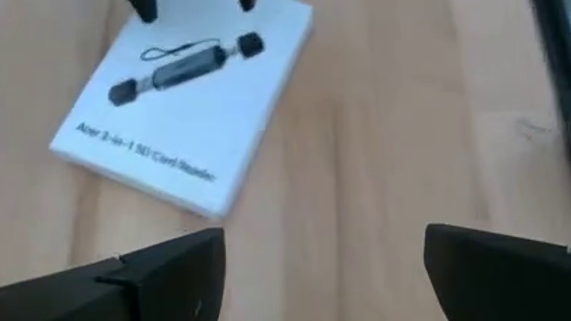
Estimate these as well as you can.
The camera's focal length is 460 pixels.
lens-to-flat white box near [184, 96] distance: 208 mm.
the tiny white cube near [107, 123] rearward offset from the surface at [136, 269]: No tiny white cube in this image.
